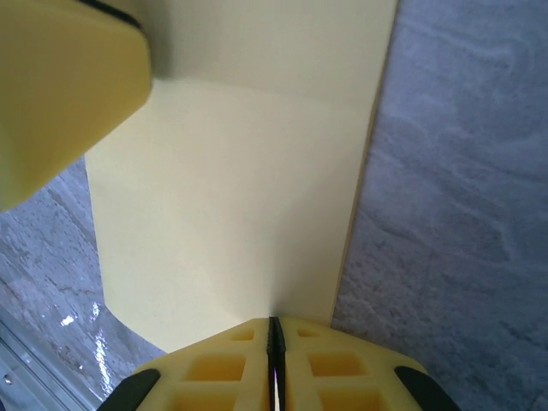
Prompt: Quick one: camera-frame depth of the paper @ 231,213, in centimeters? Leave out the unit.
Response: 8.8

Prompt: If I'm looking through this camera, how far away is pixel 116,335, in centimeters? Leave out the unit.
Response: 15.3

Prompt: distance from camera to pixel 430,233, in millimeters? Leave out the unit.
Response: 63

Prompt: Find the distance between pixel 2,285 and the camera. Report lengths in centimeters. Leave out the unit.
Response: 22.4

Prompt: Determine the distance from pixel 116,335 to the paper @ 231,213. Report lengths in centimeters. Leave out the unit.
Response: 10.7

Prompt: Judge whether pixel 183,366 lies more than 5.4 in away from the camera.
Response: no

